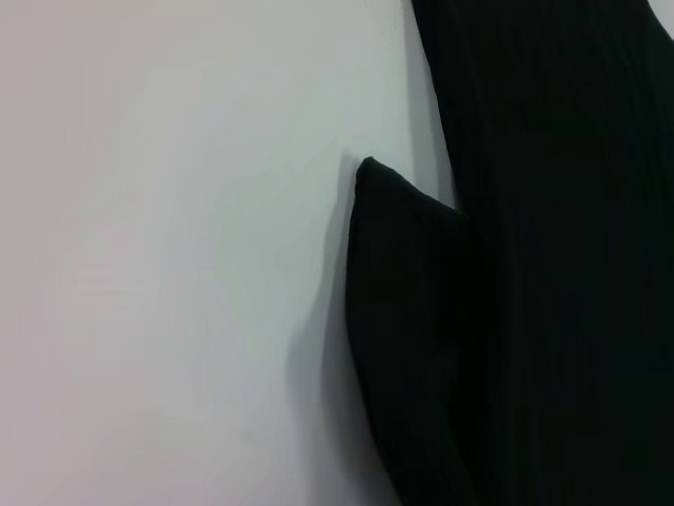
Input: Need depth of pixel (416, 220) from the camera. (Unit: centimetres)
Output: 25.9 centimetres
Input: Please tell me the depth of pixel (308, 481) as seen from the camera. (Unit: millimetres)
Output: 185 millimetres
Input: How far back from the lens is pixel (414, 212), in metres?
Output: 0.260 metres
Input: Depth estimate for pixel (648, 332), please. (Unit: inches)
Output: 14.3 inches
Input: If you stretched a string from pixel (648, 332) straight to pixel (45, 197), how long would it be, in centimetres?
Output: 32.6 centimetres
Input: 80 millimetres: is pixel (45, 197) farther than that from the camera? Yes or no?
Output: yes
